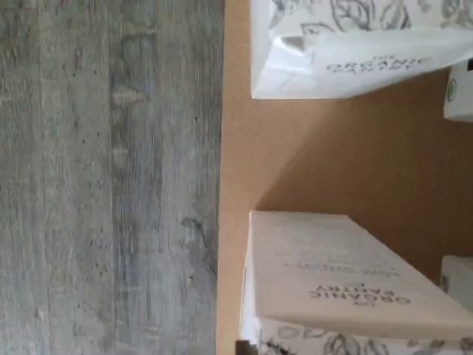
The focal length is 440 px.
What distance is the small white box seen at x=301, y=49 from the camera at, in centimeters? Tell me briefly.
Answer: Depth: 11.6 cm.
